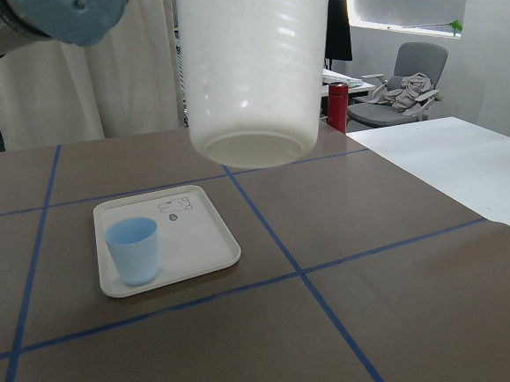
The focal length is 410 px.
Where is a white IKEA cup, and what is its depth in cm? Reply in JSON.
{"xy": [253, 14], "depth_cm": 19.9}
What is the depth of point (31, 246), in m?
0.720
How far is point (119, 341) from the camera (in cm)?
52.6
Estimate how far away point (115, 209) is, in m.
0.833
